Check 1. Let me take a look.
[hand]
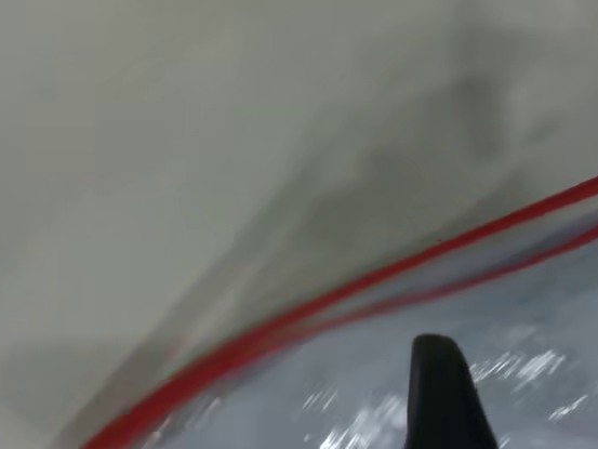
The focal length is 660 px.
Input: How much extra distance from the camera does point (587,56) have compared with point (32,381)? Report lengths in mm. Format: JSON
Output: {"answer_mm": 92}
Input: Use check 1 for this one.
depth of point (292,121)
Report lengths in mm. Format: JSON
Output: {"answer_mm": 348}
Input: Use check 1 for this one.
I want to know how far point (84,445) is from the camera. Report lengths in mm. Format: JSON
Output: {"answer_mm": 294}
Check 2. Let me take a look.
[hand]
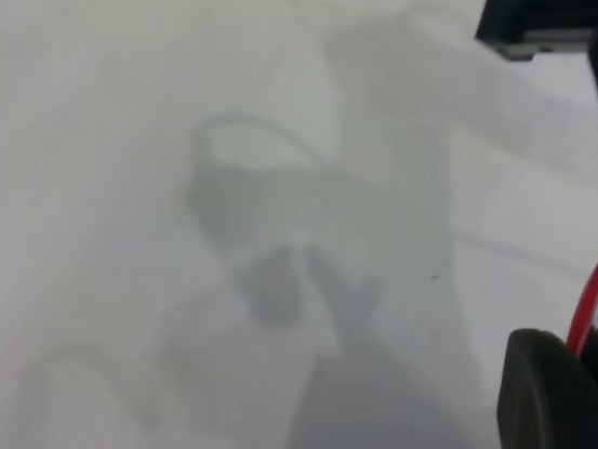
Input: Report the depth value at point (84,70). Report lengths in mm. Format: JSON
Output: {"answer_mm": 302}
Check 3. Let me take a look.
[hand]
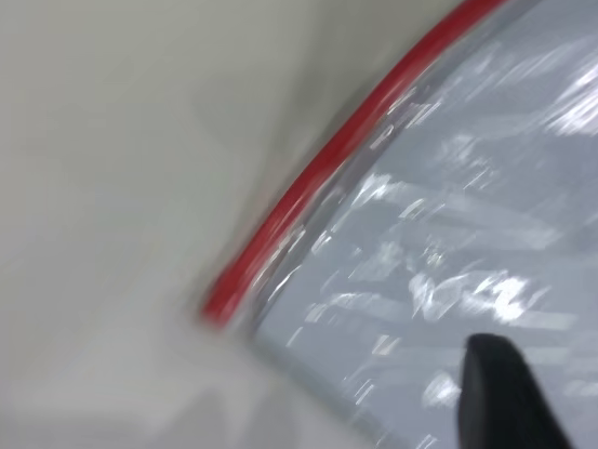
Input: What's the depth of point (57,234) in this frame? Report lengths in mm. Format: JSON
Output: {"answer_mm": 221}
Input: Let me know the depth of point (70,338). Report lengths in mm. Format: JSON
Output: {"answer_mm": 214}
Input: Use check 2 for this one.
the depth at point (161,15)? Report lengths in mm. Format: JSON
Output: {"answer_mm": 332}
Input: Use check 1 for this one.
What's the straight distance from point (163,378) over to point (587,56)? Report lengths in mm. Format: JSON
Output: {"answer_mm": 297}
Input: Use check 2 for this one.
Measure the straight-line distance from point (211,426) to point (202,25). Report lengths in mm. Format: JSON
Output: {"answer_mm": 199}
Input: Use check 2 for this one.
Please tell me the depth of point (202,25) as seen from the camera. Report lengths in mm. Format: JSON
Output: {"answer_mm": 336}
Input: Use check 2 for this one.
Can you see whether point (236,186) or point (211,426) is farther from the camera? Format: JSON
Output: {"answer": "point (236,186)"}
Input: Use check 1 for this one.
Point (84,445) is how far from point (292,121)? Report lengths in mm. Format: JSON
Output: {"answer_mm": 184}
